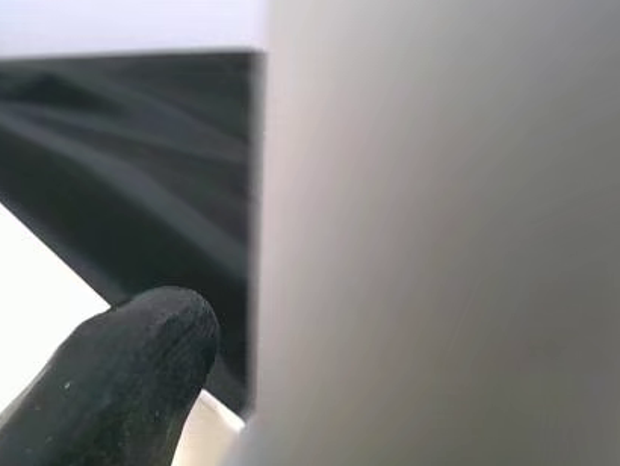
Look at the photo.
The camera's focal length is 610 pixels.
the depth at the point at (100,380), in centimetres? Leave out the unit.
6.6
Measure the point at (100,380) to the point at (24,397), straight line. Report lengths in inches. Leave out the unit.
0.5
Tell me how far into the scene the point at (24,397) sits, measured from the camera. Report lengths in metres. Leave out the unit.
0.071
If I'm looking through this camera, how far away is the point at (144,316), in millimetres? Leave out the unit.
83
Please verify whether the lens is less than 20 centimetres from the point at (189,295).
yes
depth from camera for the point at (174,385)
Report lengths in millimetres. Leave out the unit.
74
